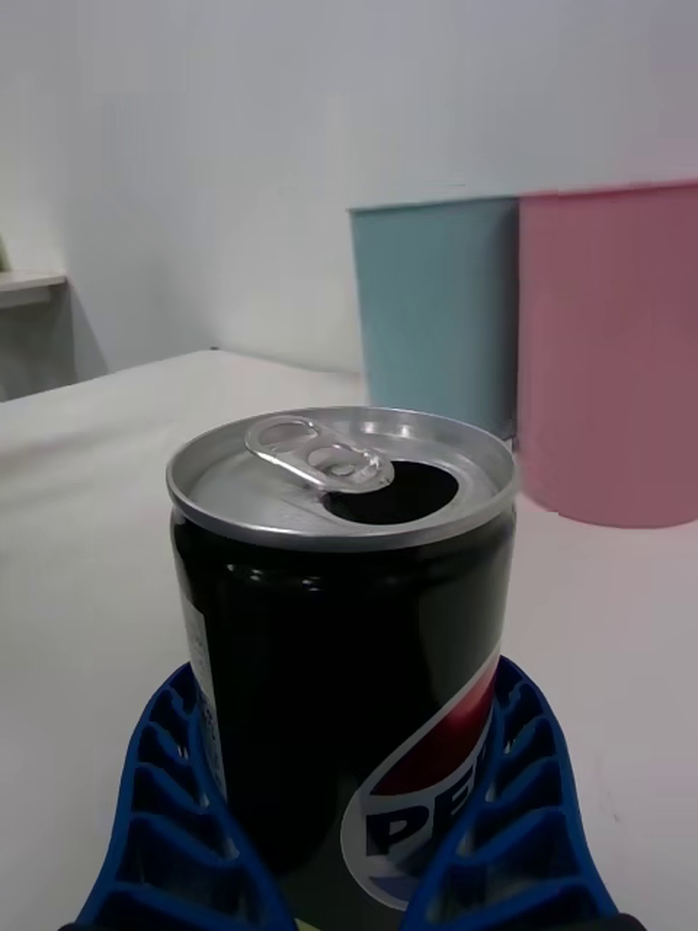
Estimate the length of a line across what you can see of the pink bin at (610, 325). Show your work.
True size: about 21.6 cm
Opposite edges: (608, 192), (608, 524)
Size in pixels = 524 - 192 = 332 px
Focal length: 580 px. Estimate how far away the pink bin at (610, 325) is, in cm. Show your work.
Distance = focal length * true size / size in pixels = 580 * 21.6 / 332 = 37.7 cm
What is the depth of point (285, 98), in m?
0.708
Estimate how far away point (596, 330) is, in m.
0.357
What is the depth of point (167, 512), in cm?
48.6
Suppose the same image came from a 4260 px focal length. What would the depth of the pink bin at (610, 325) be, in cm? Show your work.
Distance = focal length * true size / size in pixels = 4260 * 21.6 / 332 = 277.2 cm
